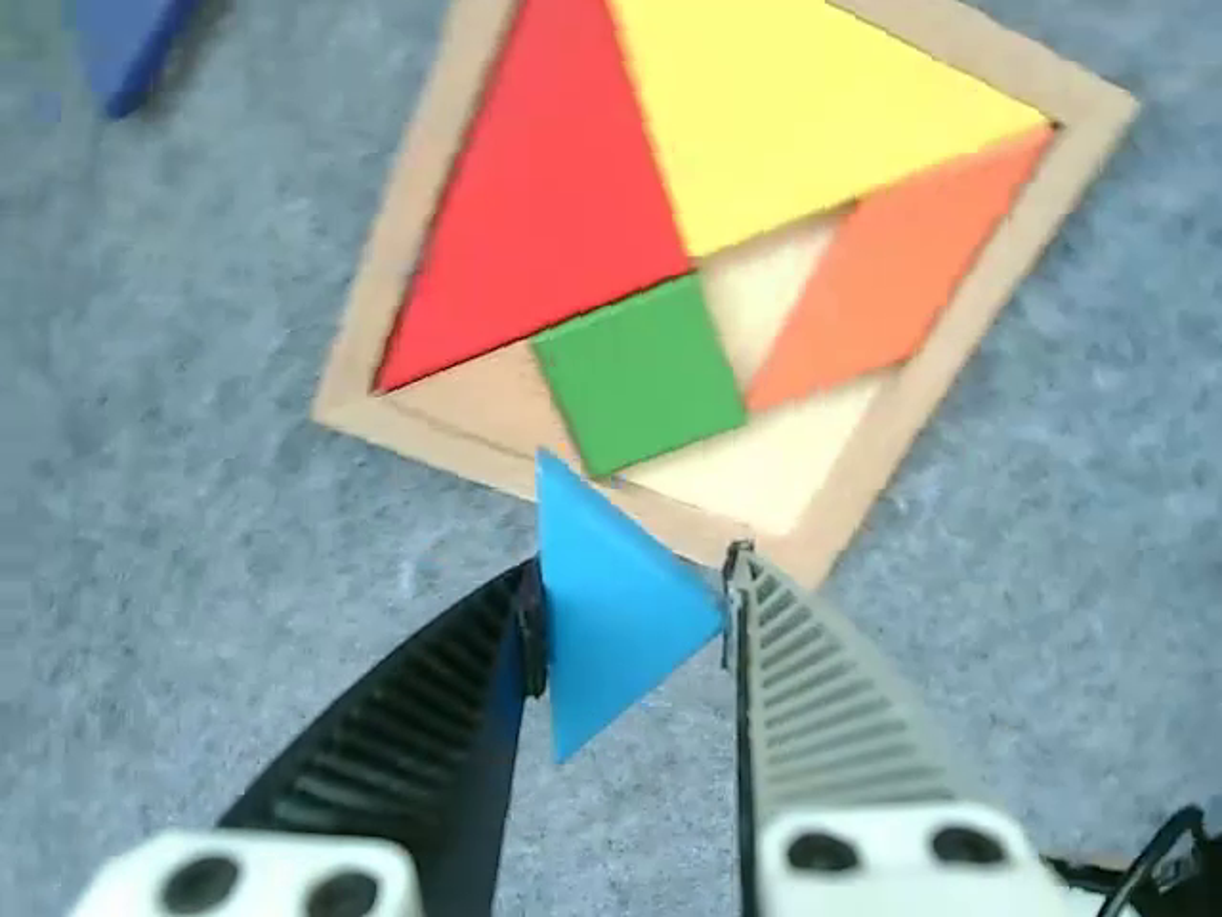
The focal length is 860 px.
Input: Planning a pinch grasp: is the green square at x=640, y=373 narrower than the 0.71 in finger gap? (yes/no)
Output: no
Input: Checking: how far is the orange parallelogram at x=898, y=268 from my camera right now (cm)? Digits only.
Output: 17.0
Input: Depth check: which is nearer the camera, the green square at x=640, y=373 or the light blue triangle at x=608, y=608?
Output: light blue triangle
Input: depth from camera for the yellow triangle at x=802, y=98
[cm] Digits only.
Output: 15.8
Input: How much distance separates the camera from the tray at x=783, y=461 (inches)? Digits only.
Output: 7.8
